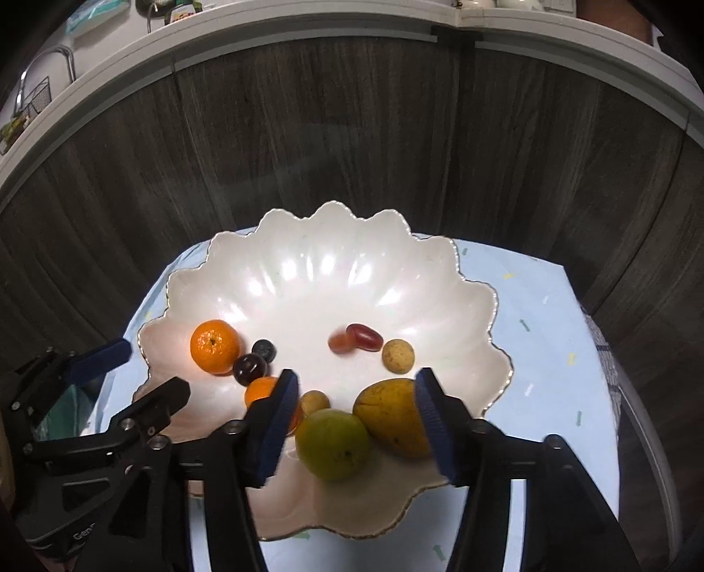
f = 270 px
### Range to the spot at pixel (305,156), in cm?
36cm

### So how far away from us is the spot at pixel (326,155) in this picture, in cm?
38cm

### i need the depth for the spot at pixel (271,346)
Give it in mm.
221mm

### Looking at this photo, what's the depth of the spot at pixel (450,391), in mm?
176mm

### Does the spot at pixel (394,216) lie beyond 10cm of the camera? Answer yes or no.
yes

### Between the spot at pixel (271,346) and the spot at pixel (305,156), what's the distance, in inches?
12in

